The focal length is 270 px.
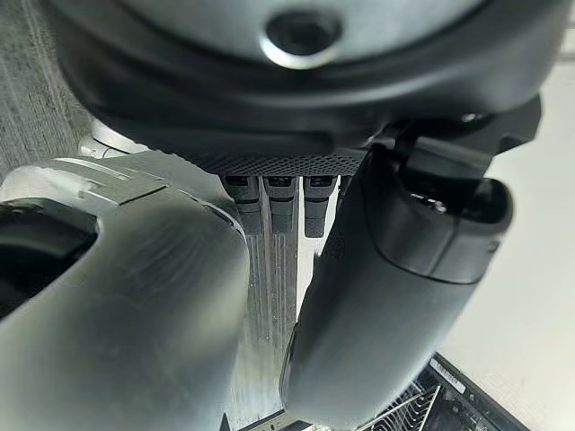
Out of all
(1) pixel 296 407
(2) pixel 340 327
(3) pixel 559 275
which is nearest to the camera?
(2) pixel 340 327

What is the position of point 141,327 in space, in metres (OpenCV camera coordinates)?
(-0.042, 0.026, 0.071)

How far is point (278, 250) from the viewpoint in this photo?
81.1 centimetres

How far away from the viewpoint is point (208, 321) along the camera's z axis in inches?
3.34

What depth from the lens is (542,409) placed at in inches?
11.36

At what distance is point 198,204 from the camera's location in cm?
11.1

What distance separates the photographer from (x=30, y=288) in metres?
0.065

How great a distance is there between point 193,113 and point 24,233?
0.212 feet

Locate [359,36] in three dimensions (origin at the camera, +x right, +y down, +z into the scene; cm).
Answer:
(0.9, -2.9, 4.1)

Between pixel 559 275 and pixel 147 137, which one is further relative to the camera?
pixel 559 275

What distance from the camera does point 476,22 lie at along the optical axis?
0.121 ft

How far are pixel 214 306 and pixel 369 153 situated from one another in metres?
0.066

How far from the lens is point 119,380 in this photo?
71 mm

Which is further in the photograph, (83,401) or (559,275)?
(559,275)

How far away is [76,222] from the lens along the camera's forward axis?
0.279 ft

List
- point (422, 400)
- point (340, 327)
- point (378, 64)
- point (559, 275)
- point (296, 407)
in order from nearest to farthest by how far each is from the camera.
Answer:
point (378, 64) → point (340, 327) → point (296, 407) → point (559, 275) → point (422, 400)

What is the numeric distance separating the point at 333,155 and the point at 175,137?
1.92 inches

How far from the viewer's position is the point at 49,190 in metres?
0.095

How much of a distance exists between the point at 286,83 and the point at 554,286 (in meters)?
0.331

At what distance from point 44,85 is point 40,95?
0.018 metres

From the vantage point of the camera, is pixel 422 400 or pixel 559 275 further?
pixel 422 400

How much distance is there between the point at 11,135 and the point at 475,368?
79.9cm

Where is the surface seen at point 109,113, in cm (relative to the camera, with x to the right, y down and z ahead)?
(-3.9, -2.3, 5.5)
